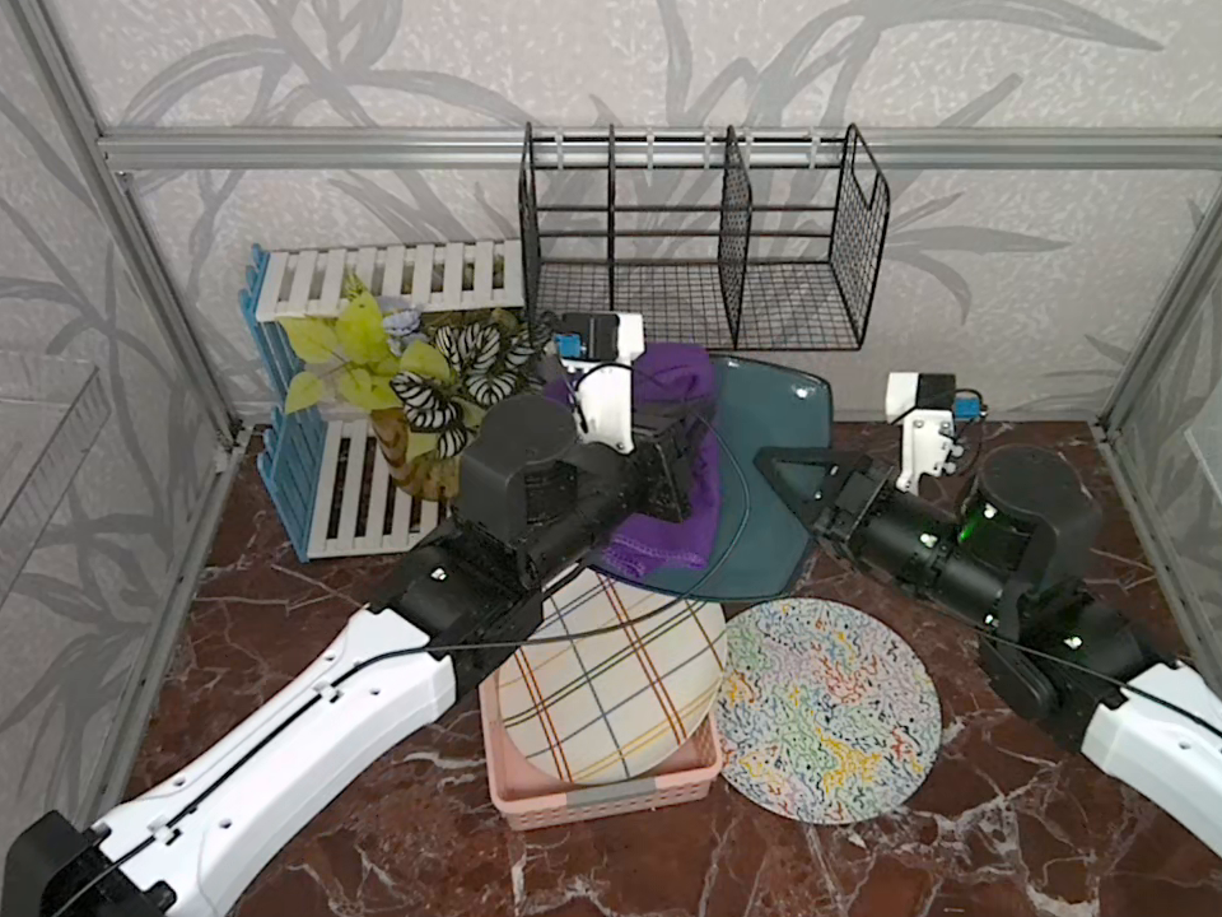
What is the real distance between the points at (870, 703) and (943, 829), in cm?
13.8
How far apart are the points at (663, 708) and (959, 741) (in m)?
0.306
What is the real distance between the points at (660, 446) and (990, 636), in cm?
23.4
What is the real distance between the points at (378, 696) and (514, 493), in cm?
12.9
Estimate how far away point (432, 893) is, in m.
0.853
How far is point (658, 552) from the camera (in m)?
0.667
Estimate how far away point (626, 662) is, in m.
0.946
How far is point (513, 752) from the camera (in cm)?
92.5
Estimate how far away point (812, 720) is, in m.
0.956
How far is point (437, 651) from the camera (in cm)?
51.1
